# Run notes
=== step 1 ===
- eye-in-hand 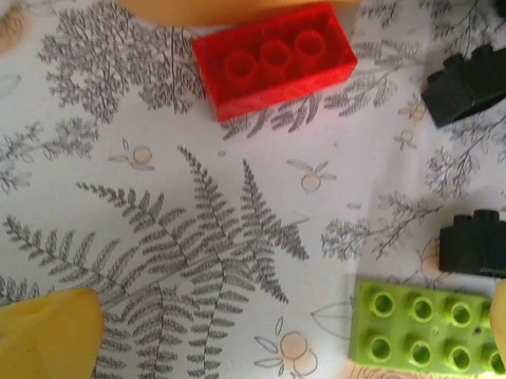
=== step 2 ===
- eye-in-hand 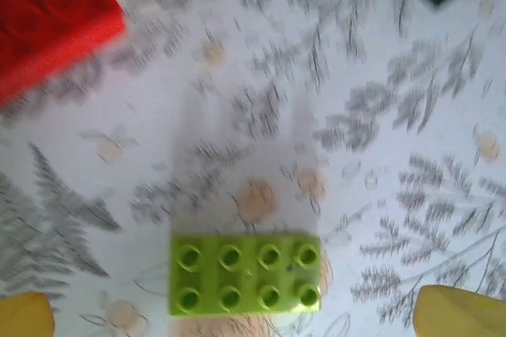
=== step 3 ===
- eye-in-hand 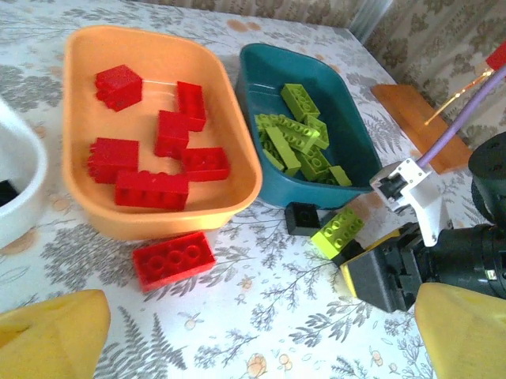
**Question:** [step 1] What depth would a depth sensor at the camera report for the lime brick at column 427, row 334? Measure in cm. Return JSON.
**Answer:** {"estimate_cm": 16.0}

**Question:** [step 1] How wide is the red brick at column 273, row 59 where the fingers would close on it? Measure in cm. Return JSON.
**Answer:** {"estimate_cm": 3.6}

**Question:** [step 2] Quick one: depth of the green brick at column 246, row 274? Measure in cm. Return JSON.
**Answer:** {"estimate_cm": 14.7}

